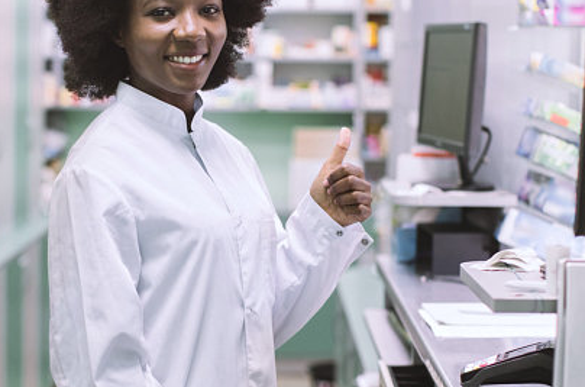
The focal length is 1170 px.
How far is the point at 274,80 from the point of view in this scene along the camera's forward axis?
23.3 feet

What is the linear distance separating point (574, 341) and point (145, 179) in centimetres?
68

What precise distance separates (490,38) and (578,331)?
7.30ft

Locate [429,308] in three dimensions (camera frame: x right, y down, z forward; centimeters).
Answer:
(33, 28, 287)

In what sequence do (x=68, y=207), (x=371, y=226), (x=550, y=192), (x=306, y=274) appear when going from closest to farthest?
1. (x=68, y=207)
2. (x=306, y=274)
3. (x=550, y=192)
4. (x=371, y=226)

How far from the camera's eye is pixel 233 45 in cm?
226

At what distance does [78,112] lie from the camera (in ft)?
23.4

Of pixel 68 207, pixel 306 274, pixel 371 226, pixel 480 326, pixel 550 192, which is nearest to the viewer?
pixel 68 207

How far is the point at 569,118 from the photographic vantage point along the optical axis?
331 centimetres

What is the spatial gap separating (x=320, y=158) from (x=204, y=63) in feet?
16.4

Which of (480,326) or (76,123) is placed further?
(76,123)

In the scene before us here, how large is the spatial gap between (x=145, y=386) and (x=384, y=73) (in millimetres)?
5520

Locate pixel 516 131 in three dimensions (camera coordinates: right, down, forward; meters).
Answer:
(0.72, -0.20, 3.82)

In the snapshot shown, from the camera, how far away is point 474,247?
11.7 feet

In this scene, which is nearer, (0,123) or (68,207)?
(68,207)

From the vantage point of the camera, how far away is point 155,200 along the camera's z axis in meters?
1.73

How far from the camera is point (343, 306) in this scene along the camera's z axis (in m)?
4.69

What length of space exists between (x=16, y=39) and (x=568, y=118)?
317 centimetres

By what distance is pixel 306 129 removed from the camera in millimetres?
7011

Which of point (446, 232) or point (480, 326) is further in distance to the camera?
point (446, 232)

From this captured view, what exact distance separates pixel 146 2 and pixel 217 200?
33 cm

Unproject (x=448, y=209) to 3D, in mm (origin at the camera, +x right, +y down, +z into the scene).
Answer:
(500, 52, 3815)

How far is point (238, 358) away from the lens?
5.93 feet
